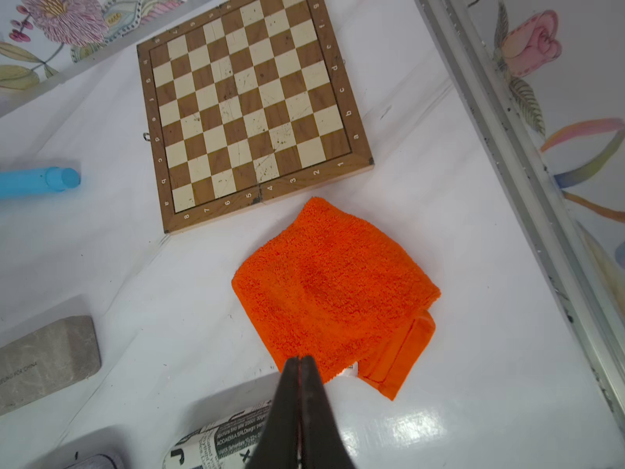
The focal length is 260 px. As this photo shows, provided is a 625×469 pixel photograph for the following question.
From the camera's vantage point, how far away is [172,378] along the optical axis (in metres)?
0.285

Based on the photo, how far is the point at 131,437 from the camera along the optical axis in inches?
11.19

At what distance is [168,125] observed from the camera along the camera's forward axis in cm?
30.0

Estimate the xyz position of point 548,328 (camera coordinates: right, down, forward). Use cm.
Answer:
(20.4, 7.5, 24.3)

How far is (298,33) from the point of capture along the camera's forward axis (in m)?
0.285

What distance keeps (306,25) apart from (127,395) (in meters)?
0.436

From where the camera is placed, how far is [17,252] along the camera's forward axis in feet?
1.084

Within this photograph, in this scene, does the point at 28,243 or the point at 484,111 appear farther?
the point at 28,243

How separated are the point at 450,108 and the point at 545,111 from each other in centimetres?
10.0

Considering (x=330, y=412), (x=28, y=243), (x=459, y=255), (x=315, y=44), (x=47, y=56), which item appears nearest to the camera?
(x=330, y=412)

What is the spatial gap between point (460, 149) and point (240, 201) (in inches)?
9.02

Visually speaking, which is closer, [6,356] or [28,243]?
[6,356]

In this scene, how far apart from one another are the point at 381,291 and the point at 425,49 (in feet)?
0.794

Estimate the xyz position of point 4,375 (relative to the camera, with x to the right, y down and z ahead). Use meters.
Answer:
(-0.342, 0.146, 0.276)

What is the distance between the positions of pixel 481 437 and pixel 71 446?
431mm

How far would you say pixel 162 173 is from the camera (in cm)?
29.5

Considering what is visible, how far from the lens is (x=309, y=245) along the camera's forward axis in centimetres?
24.4

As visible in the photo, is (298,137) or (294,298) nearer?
(294,298)

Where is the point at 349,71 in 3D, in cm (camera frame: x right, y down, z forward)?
(4.0, -17.0, 28.9)

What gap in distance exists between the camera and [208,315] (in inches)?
11.26

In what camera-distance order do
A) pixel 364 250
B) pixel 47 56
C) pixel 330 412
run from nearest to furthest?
pixel 330 412, pixel 364 250, pixel 47 56

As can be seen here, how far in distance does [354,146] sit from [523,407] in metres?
0.262

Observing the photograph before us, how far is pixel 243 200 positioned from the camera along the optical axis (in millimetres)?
278
